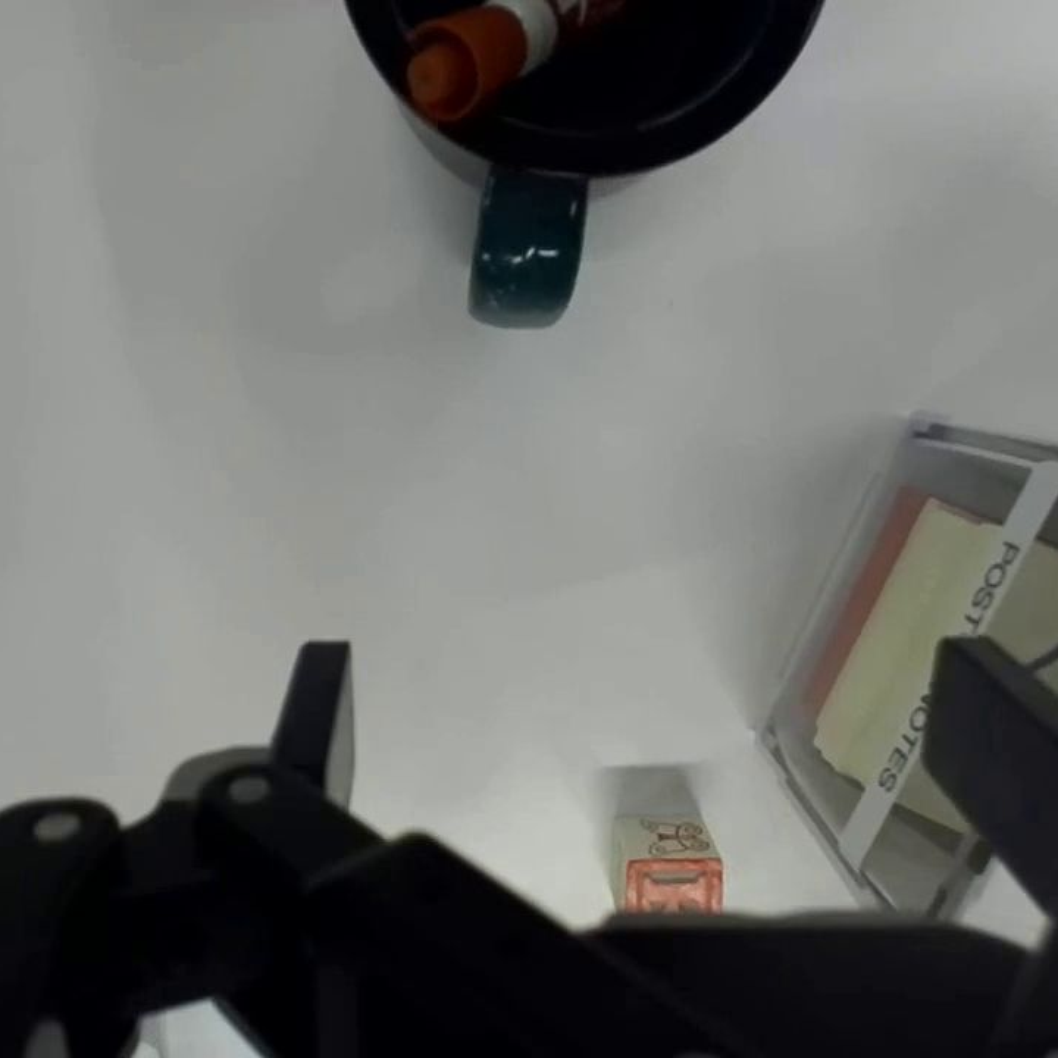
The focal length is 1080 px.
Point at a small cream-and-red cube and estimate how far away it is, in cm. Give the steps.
Position in the image: (667, 875)
Edge pixels: (613, 860), (722, 860)
Size in the image = 722 − 613 = 109 px
True size ≈ 3.3 cm
Distance from the camera = focal length × true size / size in the image = 1080 × 3.3 / 109 = 32.7 cm
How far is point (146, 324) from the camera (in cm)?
33.0
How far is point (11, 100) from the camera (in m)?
0.317
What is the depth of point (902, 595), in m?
0.295
